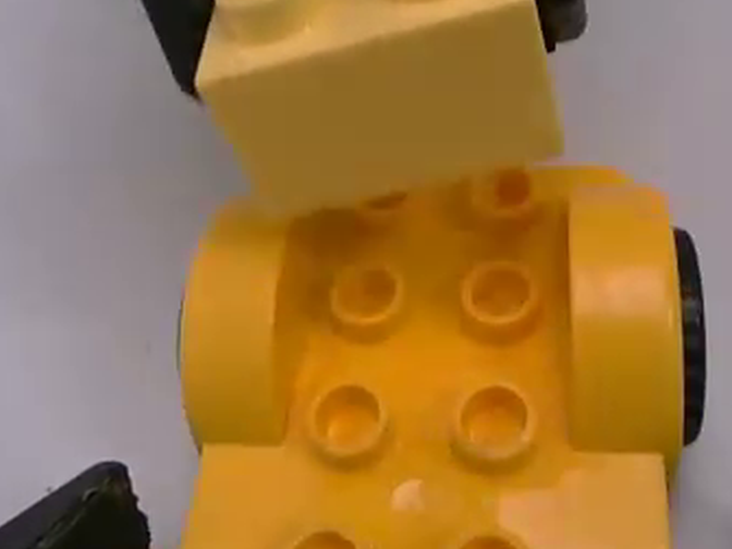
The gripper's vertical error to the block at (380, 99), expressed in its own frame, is 0.05 m up.
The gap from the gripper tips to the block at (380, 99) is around 0.05 m.
